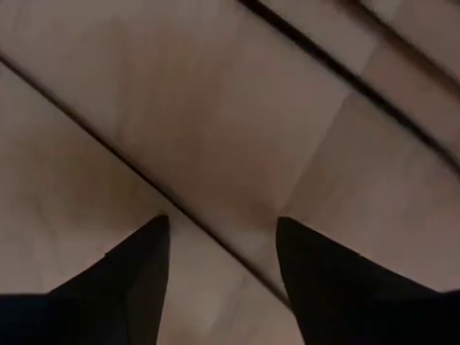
> How does the arm need to move the fingertips, in the gripper frame, to reach the thin dark stick at <153, 184> (mm)? Tell me briefly.
23 millimetres left, 15 millimetres up and 2 millimetres forward.
